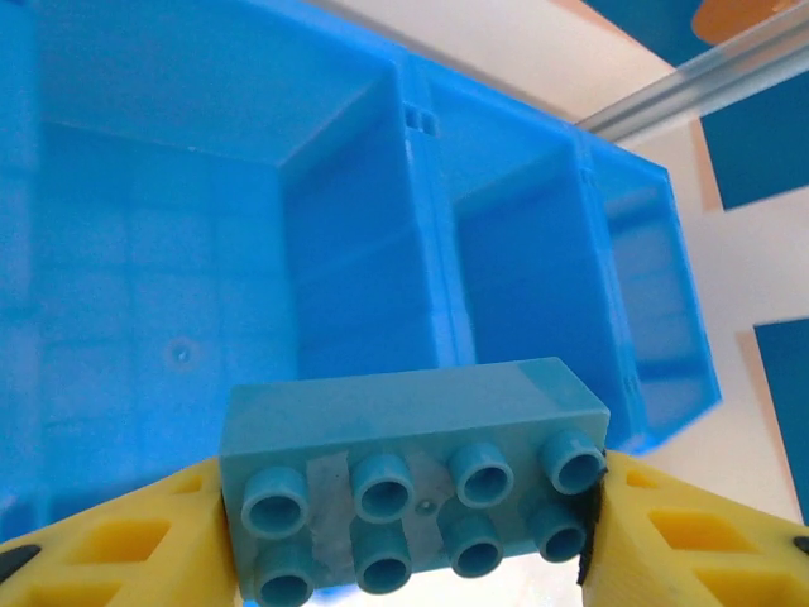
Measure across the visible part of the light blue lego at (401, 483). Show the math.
True size ≈ 5.9 cm
Endpoints: (225, 500), (603, 465)
Apparent size = √((603 - 225)² + (500 - 465)²) = 380 px
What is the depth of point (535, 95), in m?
0.462
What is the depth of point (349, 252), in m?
0.239
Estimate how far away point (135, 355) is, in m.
0.223
